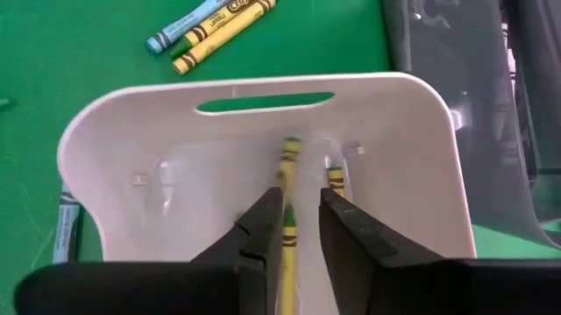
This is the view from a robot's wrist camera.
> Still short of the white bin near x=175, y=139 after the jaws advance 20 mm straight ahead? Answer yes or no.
yes
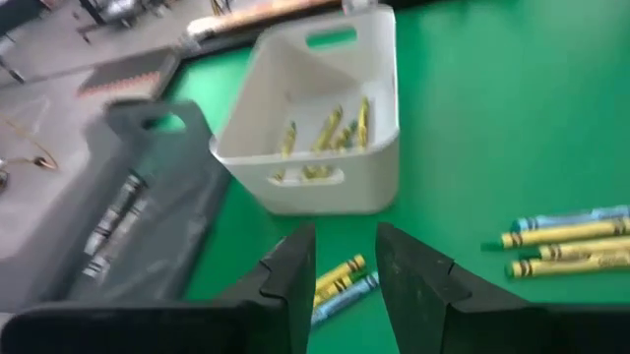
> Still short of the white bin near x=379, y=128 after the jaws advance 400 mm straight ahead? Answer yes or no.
no
